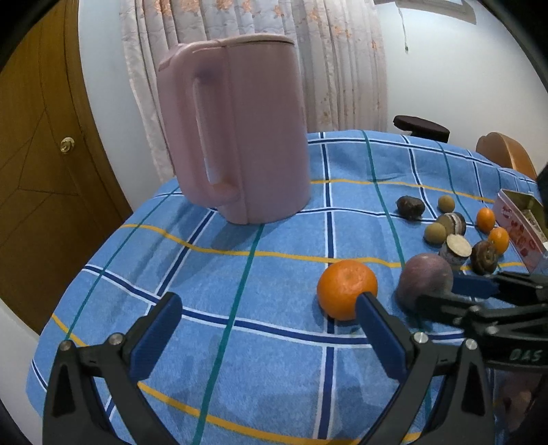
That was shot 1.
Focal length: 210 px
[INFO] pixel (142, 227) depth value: 8.9 inches.
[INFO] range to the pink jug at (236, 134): 7.3 inches.
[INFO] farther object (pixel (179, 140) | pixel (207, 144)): Pixel (207, 144).
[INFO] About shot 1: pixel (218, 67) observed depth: 5.4 inches.
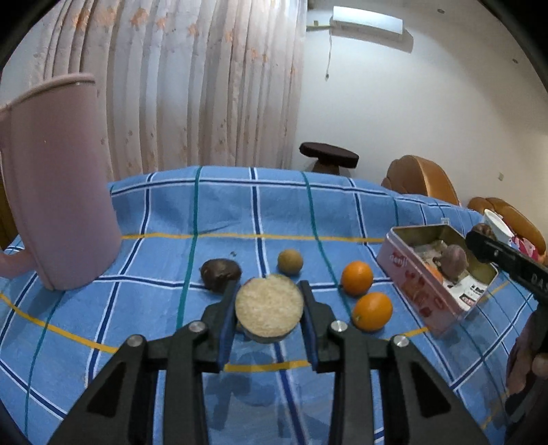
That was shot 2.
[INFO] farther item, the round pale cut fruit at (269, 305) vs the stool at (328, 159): The stool.
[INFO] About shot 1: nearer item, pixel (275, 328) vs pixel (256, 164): Pixel (275, 328).
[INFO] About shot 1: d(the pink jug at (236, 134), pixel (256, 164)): 1.5 inches.
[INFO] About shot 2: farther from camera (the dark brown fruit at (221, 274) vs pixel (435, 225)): Pixel (435, 225).
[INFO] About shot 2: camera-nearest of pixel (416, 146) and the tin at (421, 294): The tin at (421, 294).
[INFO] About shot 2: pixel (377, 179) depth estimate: 88.8 inches.
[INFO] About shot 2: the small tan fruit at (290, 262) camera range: 8.4 inches.
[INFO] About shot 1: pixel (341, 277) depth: 5.6 inches.
